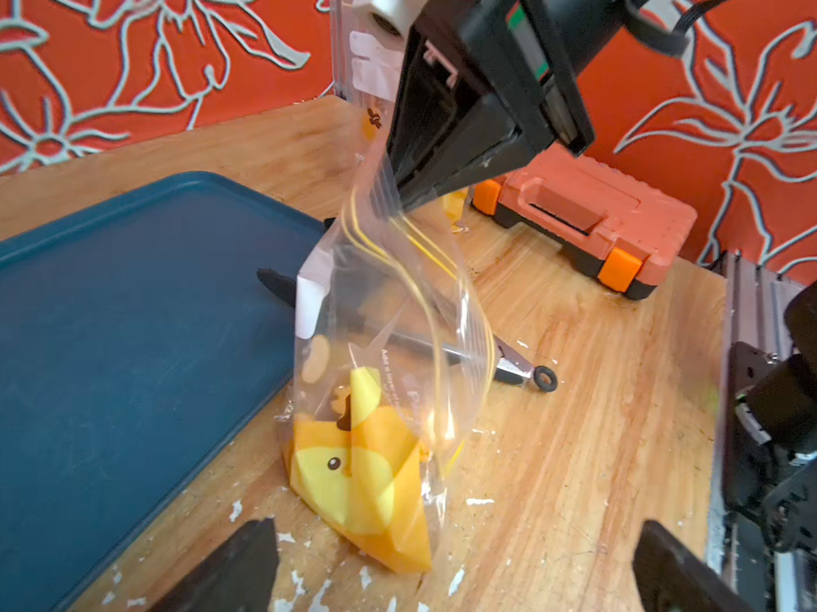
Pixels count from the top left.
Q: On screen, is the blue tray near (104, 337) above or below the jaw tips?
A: The blue tray near (104, 337) appears above the jaw tips in the photo.
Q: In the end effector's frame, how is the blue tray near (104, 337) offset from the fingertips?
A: It's 10.2 inches to the left, 1.8 inches down and 7.1 inches forward in the gripper's frame.
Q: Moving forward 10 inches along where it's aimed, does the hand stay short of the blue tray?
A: no
